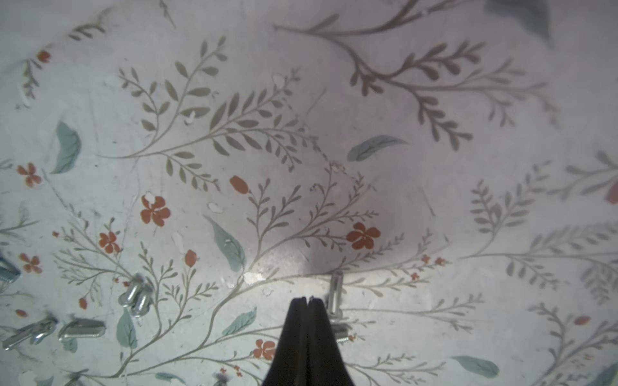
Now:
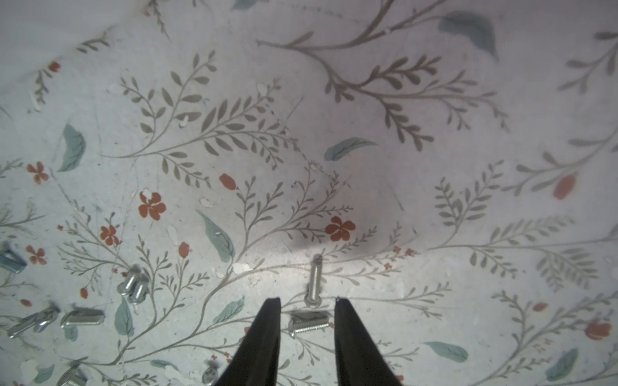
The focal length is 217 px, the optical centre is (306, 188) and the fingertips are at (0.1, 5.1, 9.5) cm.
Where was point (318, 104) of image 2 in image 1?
[342, 98]
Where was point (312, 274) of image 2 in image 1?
[331, 285]
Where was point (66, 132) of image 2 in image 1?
[59, 131]
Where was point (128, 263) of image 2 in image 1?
[130, 272]
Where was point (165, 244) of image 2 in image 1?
[170, 252]
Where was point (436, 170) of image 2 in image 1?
[473, 172]
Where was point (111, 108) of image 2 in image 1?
[109, 103]
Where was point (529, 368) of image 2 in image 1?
[566, 384]
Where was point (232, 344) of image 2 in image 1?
[242, 357]
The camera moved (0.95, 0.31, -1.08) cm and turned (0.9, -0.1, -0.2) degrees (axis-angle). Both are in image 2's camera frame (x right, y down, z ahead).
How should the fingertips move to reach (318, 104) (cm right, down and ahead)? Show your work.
Same point in image 1: (342, 98)
Lens distortion: small
Without the rotation = (342, 98) rotated by (-0.9, 0.1, 0.2) degrees = (342, 102)
Shift in x = 342 - 318 = 24 px
Pixels from centre = 342 - 306 = 36 px
Depth = (focal length × move right - pixels from centre × move ahead) / shift = (217 × 0.95 - 36 × (-1.08)) / 24 = (206.15 - (-38.88)) / 24 = 245.03 / 24 = 10.2 cm
Right of the camera ≈ 0.6 cm
Down from the camera ≈ -3.7 cm
Offset = (right, down, depth) - fingertips = (0.6, -3.7, 10.2) - (0.1, 5.1, 9.5) = (0.5, -8.8, 0.7) cm
Would closing now pinch that exact spot? no
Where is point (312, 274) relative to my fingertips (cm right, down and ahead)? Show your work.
Same point in image 1: (331, 285)
Lens distortion: small
Without the rotation = (331, 285) rotated by (-0.9, 0.1, 0.2) degrees = (331, 289)
Shift in x = 331 - 312 = 19 px
Pixels from centre = 331 - 306 = 25 px
Depth = (focal length × move right - pixels from centre × move ahead) / shift = (217 × 0.95 - 25 × (-1.08)) / 19 = (206.15 - (-27)) / 19 = 233.15 / 19 = 12.3 cm
Right of the camera ≈ 0.4 cm
Down from the camera ≈ 4.5 cm
Offset = (right, down, depth) - fingertips = (0.4, 4.5, 12.3) - (0.1, 5.1, 9.5) = (0.3, -0.6, 2.8) cm
Would closing now pinch that exact spot? no
